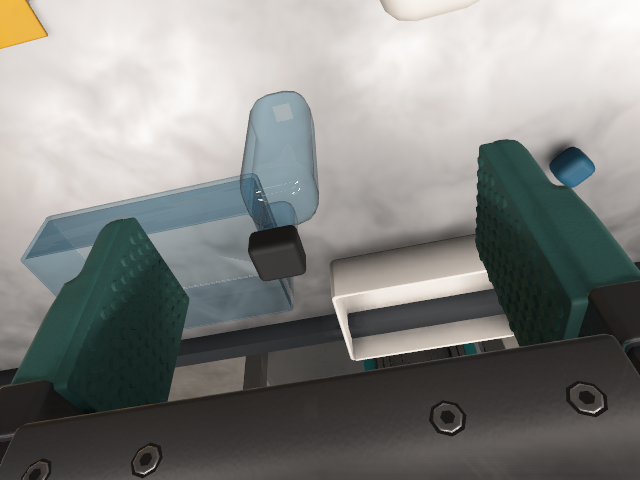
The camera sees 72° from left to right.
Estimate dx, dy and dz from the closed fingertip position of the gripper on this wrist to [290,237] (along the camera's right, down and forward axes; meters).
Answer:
(-0.014, 0.001, 0.107)

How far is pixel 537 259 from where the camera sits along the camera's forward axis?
8.7cm

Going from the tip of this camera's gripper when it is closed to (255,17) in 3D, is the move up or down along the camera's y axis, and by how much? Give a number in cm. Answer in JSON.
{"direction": "up", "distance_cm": 16.0}

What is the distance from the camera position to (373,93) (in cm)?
36.7

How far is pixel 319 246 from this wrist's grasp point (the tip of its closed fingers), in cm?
35.4

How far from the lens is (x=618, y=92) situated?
37.6 cm

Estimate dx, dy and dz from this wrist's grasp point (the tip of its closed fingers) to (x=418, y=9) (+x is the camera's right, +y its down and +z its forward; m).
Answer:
(0.043, -0.094, 0.054)

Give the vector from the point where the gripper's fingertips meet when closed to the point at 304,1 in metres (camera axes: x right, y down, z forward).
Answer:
(-0.009, -0.169, 0.185)

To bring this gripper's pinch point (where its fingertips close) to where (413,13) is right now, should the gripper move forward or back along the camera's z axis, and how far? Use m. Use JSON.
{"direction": "forward", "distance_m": 0.056}

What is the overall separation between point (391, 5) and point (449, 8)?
2.5cm

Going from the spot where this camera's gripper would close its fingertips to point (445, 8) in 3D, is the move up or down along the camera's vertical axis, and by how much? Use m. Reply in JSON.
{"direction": "up", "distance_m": 0.096}

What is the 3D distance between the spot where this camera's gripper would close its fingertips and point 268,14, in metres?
0.25

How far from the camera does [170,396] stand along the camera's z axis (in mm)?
2419

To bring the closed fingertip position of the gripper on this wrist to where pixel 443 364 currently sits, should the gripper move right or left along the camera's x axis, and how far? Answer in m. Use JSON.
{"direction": "right", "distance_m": 0.020}

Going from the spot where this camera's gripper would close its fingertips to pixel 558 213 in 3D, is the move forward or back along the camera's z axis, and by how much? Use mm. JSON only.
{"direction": "back", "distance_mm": 42}

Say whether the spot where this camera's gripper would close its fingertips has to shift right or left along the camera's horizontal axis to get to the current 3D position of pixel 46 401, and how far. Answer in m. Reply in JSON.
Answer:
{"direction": "left", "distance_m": 0.051}

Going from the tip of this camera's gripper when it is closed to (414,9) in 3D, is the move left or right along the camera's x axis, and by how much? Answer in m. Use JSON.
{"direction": "right", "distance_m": 0.041}

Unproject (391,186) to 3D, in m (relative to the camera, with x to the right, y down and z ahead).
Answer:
(0.070, -0.052, 0.433)
